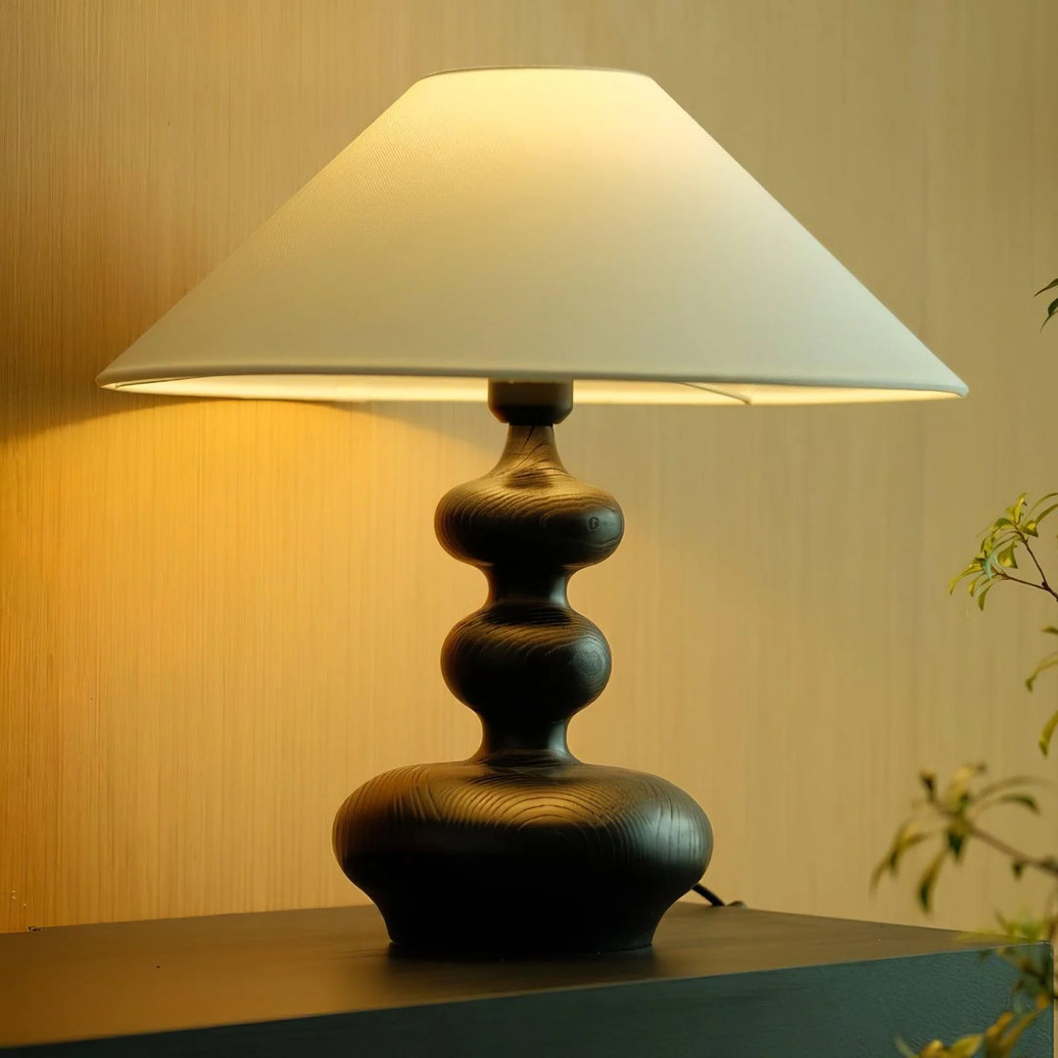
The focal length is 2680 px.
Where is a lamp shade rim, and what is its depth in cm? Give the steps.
Position in the image: (514, 374)
Edges: (102, 374), (965, 387)
Size in pixels = √((965 - 102)² + (387 - 374)²) = 863 px
Physical size ≈ 47.2 cm
Distance from the camera = focal length × physical size / size in pixels = 2680 × 47.2 / 863 = 146.6 cm
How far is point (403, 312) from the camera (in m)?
1.430
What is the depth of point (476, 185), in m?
1.505
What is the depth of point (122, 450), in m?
1.803
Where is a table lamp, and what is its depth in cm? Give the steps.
Position in the image: (530, 328)
Edges: (517, 950), (537, 68)
Size in pixels = √((537 - 517)² + (950 - 68)²) = 882 px
Physical size ≈ 50.6 cm
Distance from the camera = focal length × physical size / size in pixels = 2680 × 50.6 / 882 = 153.8 cm
